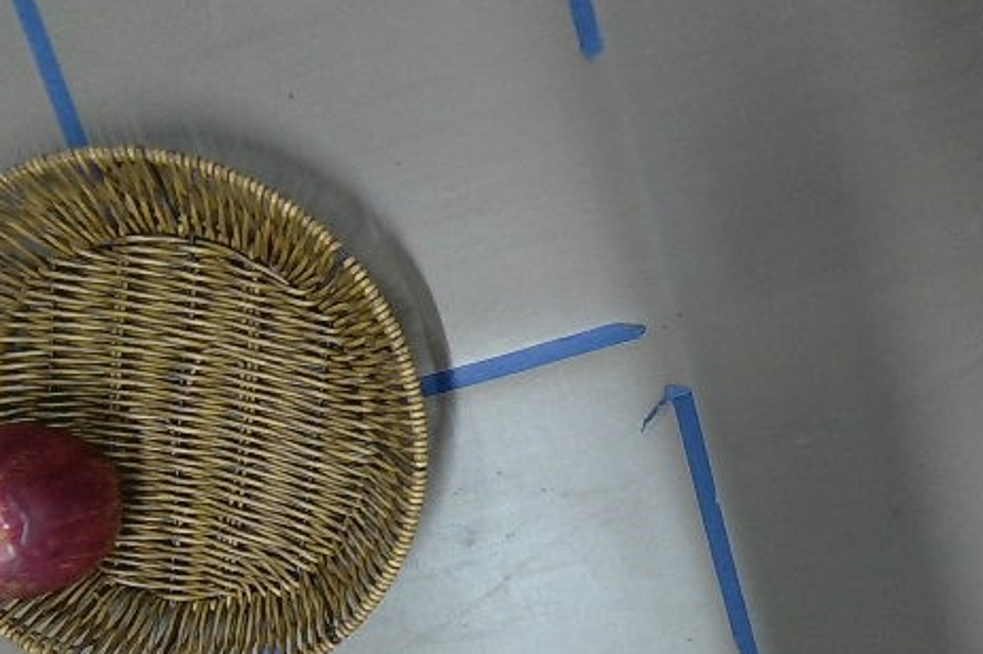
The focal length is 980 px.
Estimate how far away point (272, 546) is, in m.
0.478
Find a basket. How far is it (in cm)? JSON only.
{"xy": [134, 300], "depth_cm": 45.0}
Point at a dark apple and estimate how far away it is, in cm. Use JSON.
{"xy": [22, 508], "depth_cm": 41.0}
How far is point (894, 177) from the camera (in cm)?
44.3
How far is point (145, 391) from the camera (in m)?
0.460
